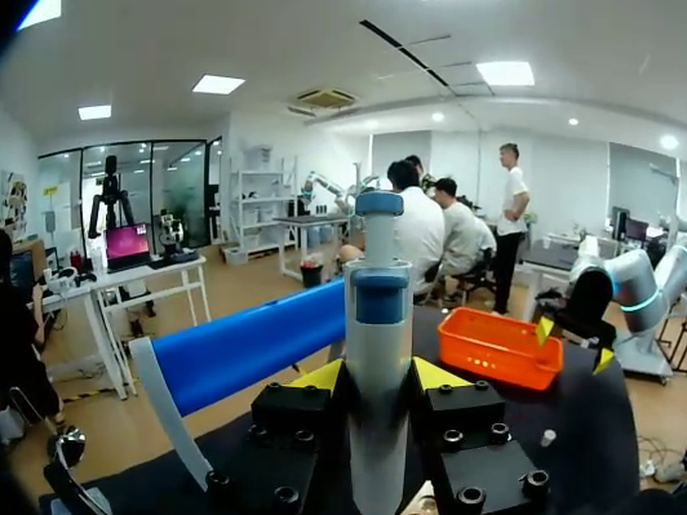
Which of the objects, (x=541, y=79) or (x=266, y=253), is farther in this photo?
(x=266, y=253)

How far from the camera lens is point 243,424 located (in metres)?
0.397

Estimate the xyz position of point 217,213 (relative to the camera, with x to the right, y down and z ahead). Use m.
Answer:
(-2.651, -0.903, 5.268)

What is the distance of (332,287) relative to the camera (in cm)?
32.4

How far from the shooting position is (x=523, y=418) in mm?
357

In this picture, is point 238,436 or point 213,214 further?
point 213,214

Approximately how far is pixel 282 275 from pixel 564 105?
4482 millimetres

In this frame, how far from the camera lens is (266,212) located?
15.469ft

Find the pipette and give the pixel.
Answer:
(379, 363)

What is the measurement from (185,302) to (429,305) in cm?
266.0

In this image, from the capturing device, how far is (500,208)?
14.870 feet

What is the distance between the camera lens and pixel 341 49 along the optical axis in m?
2.208

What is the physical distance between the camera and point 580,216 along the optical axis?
138.27 inches

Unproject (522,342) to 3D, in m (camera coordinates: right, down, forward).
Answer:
(0.436, 0.215, 0.550)

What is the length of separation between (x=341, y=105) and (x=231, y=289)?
130.60 inches

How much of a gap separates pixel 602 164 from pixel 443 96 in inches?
126.01

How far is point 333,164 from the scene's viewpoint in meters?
5.933

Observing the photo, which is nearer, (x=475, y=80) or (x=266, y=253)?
(x=475, y=80)
